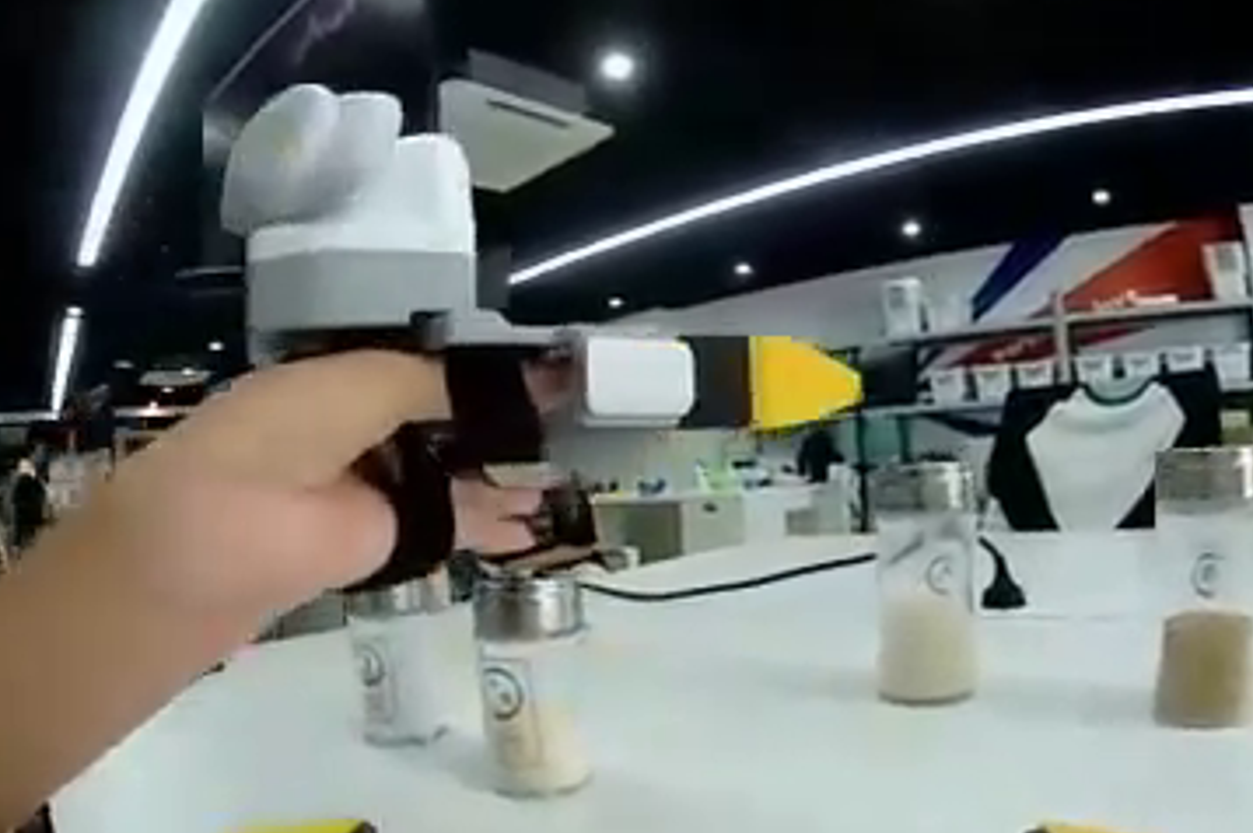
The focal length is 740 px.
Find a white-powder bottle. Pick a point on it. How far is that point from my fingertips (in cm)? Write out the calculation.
Where the fingertips would meet: pixel (761, 805), depth ≈ 12.8 cm
White-powder bottle: pixel (523, 610), depth ≈ 27.6 cm
Ahead = object depth - fingertip depth = 27.6 - 12.8 = 14.8 cm
Right of the fingertips ≈ -7.9 cm
Down from the fingertips ≈ -1.4 cm
Total distance = √(ahead² + right² + down²) = √(14.8² + (-7.9)² + (-1.4)²) = 16.8 cm
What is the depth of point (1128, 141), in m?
3.751
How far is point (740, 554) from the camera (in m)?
1.107
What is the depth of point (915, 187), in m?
4.747
